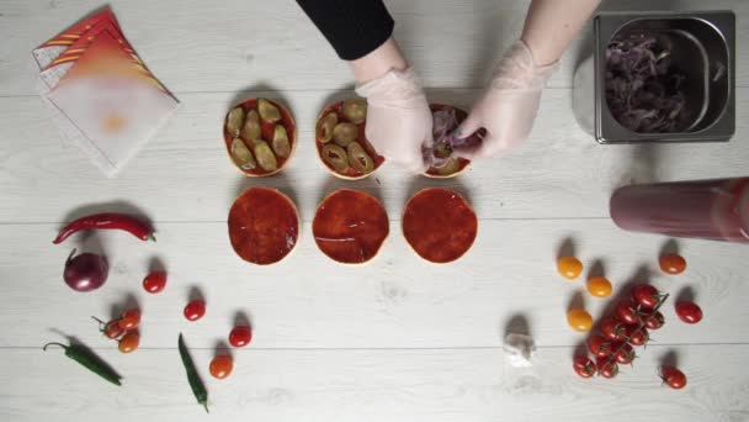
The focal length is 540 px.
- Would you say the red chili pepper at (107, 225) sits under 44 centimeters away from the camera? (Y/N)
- N
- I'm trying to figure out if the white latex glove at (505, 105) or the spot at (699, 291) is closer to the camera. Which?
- Between the white latex glove at (505, 105) and the spot at (699, 291), the one closer to the camera is the white latex glove at (505, 105).
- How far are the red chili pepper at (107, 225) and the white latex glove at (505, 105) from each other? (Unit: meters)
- The segment joining the red chili pepper at (107, 225) and the white latex glove at (505, 105) has a length of 0.549 meters.
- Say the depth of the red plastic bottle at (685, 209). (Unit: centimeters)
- Relative to the camera, the red plastic bottle at (685, 209) sits at a depth of 60.5 centimeters.
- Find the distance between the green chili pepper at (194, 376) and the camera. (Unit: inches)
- The green chili pepper at (194, 376) appears at a camera distance of 29.2 inches.
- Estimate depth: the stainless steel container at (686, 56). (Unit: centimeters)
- The stainless steel container at (686, 56) sits 68.3 centimeters from the camera.
